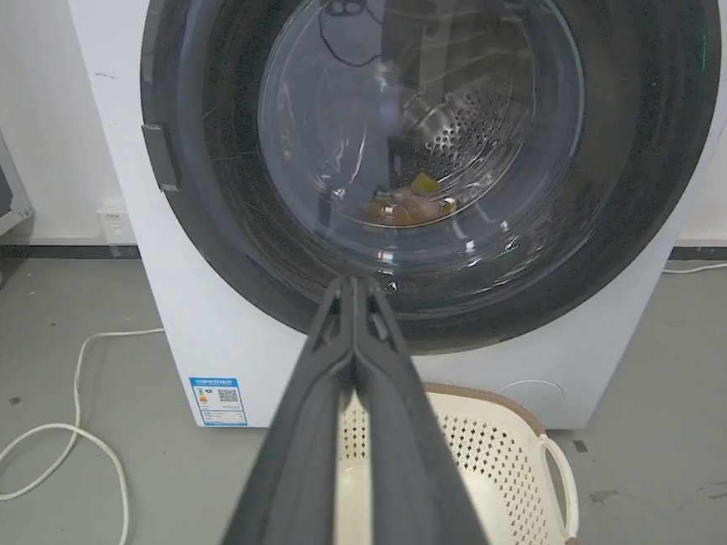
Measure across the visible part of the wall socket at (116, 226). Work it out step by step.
Physical span ≈ 10.9 cm
Edges: (110, 206), (121, 244)
Span in pixels = √((121 − 110)² + (244 − 206)²) = 40 px
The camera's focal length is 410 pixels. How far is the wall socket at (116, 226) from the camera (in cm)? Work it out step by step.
Distance from the camera = focal length × physical span / span in pixels = 410 × 10.9 / 40 = 111.7 cm
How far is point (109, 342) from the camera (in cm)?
85.1
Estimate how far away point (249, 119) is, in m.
0.391
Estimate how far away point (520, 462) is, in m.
0.518
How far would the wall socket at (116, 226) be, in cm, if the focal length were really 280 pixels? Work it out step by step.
Distance from the camera = focal length × physical span / span in pixels = 280 × 10.9 / 40 = 76.3 cm
